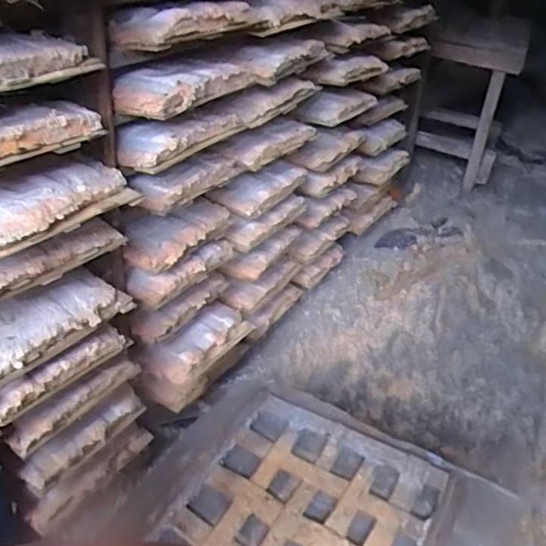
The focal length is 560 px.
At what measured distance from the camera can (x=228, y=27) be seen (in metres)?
0.740

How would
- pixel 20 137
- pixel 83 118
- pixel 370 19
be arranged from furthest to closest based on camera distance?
pixel 370 19, pixel 83 118, pixel 20 137

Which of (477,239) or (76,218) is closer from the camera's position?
(76,218)

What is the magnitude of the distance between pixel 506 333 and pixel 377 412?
1.374 ft

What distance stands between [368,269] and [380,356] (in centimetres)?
32.8

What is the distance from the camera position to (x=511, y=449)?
1.089m

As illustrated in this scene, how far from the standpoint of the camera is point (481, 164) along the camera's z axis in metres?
1.834

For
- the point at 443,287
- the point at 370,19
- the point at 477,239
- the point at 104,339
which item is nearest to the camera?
the point at 104,339

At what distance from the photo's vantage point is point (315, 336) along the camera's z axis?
130.4 cm

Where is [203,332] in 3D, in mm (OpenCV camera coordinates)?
(-129, 110, 1027)

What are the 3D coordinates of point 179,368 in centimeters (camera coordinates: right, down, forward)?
(-16.4, 16.7, 96.7)

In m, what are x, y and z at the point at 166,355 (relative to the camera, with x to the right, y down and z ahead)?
(-0.191, 0.148, 0.985)

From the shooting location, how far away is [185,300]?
96.7 cm

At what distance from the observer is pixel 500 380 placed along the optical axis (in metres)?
1.235

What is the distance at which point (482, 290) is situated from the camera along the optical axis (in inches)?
59.60

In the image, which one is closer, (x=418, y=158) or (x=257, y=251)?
(x=257, y=251)

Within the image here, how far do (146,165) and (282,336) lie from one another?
26.52 inches

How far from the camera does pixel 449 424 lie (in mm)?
1129

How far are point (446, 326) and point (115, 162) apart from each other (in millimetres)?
930

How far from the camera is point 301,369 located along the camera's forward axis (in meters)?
1.231

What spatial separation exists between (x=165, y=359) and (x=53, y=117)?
51.8 cm

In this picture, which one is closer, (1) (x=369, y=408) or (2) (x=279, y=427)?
(2) (x=279, y=427)

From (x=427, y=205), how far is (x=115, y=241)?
1.297m
